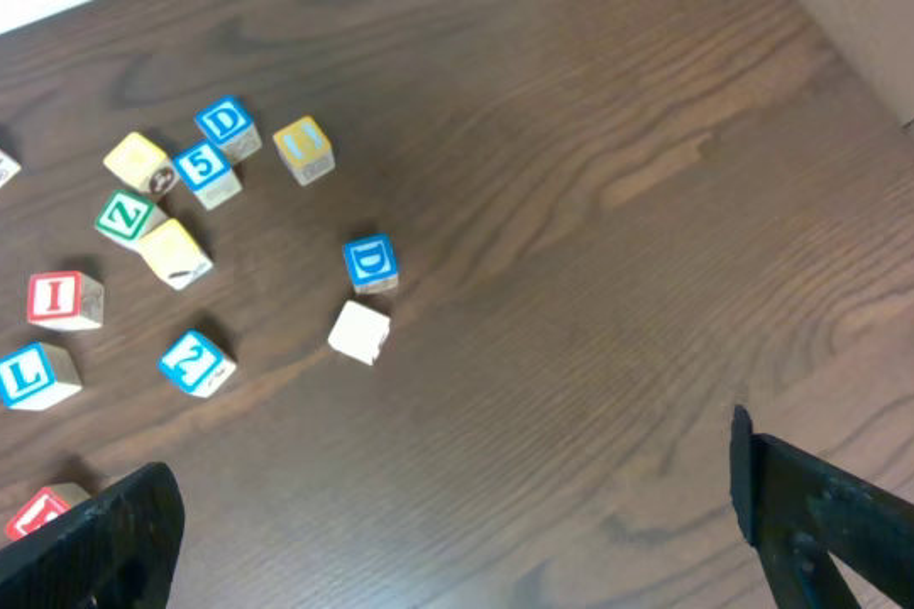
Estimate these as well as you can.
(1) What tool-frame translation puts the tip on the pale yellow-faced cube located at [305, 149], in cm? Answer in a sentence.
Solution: The gripper-frame move from the fingertips to the pale yellow-faced cube located at [305, 149] is 10.2 centimeters left, 0.8 centimeters up and 32.8 centimeters forward.
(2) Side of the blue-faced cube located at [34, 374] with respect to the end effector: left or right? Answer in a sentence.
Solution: In the photo, the blue-faced cube located at [34, 374] is found to the left of the gripper.
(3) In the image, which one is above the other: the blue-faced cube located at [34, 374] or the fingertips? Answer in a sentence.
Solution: The blue-faced cube located at [34, 374] appears above the fingertips in the image.
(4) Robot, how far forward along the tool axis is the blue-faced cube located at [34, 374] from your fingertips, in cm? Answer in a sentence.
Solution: The approach depth from the fingertips to the blue-faced cube located at [34, 374] is about 21.1 centimeters.
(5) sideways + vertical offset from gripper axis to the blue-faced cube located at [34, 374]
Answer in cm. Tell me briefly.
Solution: Go 25.3 centimeters left and 10.8 centimeters down.
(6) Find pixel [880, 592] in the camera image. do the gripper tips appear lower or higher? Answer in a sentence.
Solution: In the camera image, the gripper tips appear higher than pixel [880, 592].
